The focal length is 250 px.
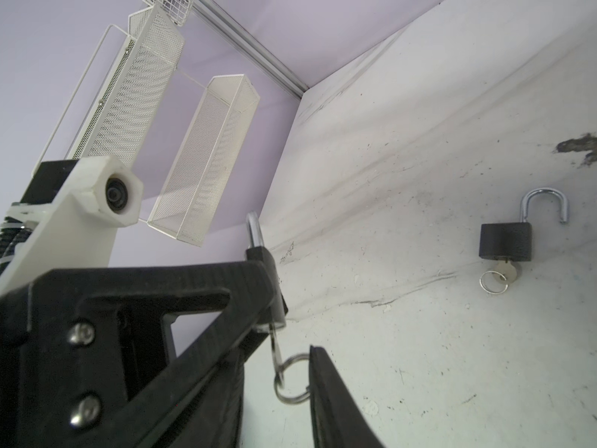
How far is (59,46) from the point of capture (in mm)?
414

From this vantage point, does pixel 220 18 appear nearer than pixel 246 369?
No

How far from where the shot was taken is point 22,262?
95 millimetres

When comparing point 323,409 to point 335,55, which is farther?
point 335,55

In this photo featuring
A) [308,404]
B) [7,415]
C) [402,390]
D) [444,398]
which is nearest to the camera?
[7,415]

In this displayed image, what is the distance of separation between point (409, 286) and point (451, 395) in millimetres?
91

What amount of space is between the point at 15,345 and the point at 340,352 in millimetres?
303

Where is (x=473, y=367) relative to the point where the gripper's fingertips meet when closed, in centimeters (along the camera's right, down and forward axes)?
(15.0, 6.0, 12.7)

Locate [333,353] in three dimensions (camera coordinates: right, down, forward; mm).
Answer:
(41, 151, 325)

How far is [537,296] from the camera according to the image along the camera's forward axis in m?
0.209

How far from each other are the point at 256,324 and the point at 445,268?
0.758ft

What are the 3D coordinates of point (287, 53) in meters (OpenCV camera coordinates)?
(-0.030, -0.406, 0.628)

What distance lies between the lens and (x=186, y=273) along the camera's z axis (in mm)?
88

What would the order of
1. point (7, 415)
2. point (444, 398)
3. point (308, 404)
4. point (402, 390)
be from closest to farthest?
point (7, 415) < point (444, 398) < point (402, 390) < point (308, 404)

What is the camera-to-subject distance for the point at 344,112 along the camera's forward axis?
50.0cm

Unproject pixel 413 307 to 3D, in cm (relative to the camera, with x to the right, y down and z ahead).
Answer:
(11.5, 8.0, 27.3)

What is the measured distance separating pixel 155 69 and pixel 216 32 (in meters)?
0.265

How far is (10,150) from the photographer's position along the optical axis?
0.386m

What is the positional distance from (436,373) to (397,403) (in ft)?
0.154

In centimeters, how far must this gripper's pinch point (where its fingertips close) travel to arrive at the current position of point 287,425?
31.4

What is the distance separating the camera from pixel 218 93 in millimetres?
546

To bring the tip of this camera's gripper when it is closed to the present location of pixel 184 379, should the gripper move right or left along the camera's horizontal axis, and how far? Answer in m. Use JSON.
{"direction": "left", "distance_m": 0.024}

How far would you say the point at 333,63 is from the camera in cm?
61.3

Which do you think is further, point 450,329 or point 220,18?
point 220,18

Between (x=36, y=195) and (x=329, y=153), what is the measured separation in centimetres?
43.7

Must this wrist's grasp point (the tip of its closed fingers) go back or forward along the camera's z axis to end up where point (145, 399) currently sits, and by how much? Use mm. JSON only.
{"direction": "back", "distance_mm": 26}

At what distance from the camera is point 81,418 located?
65 millimetres
